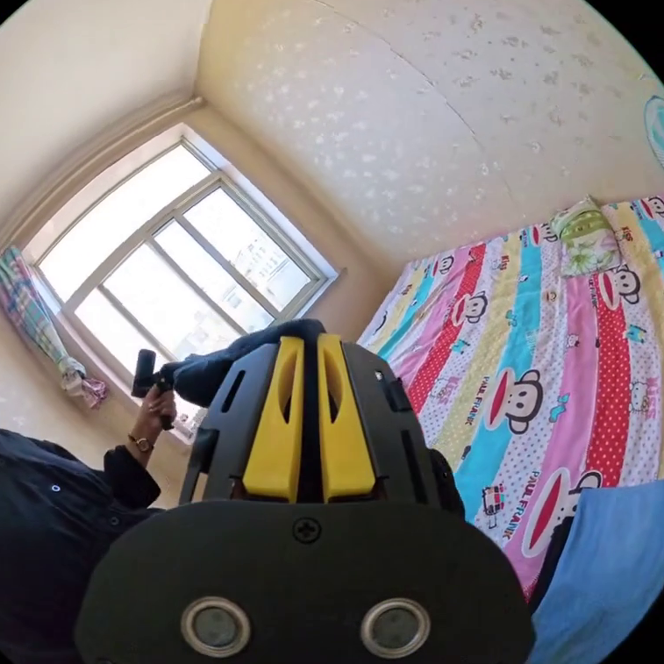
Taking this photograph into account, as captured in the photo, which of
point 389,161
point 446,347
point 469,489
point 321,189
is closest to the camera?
point 469,489

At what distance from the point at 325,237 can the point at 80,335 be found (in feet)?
8.382

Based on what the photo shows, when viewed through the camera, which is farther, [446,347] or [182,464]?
[182,464]

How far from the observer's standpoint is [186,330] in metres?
2.015

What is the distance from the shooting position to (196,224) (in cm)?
212.5

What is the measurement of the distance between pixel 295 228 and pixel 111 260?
1.843 m

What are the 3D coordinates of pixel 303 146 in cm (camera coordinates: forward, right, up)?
(192.1, -22.1, 173.0)

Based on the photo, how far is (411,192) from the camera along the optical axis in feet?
5.633

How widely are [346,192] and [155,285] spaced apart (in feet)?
6.524

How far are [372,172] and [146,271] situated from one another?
7.215 ft

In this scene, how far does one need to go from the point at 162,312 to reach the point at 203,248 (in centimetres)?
74.4

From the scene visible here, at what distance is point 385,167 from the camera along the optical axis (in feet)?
5.508

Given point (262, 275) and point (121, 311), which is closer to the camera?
point (121, 311)

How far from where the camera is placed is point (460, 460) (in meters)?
0.699

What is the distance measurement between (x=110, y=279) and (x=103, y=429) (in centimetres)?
137.1

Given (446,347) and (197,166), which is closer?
(446,347)

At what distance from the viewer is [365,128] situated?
58.45 inches

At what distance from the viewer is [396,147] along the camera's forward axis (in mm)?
1486

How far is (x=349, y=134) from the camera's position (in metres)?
1.598

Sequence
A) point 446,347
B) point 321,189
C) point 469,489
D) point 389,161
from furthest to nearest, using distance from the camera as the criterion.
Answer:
point 321,189 > point 389,161 > point 446,347 > point 469,489

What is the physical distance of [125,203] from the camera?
5.722ft

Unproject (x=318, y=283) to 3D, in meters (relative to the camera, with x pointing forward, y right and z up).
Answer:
(2.656, -0.138, 0.527)

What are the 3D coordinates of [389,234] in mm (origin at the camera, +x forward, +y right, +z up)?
(2206, 551, 912)
